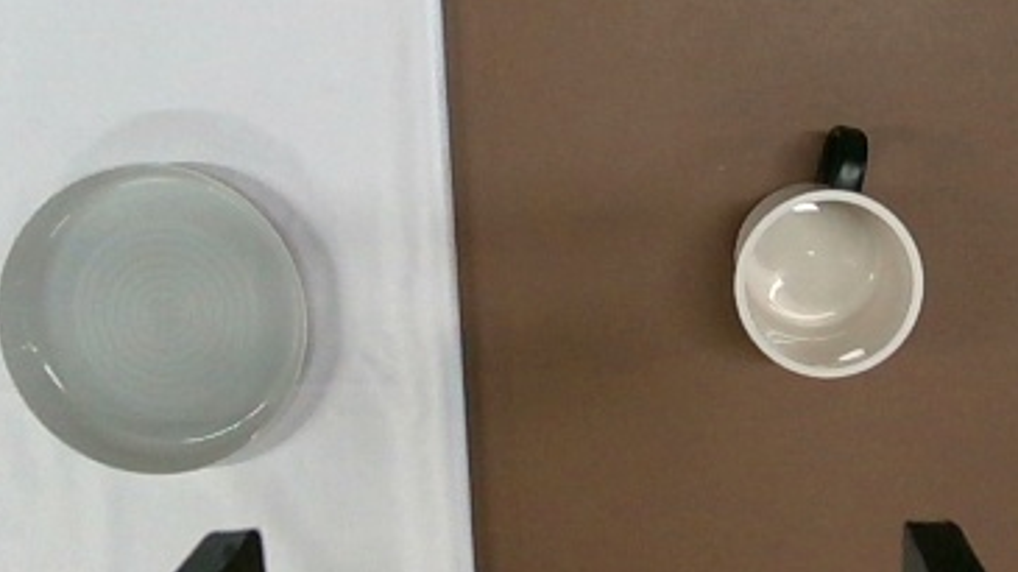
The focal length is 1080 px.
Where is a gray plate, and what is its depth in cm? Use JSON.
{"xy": [154, 313], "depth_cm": 63.9}
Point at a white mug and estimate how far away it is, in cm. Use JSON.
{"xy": [829, 286], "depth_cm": 62.8}
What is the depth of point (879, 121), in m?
0.624
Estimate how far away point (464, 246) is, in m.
0.638
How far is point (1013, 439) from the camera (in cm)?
63.6
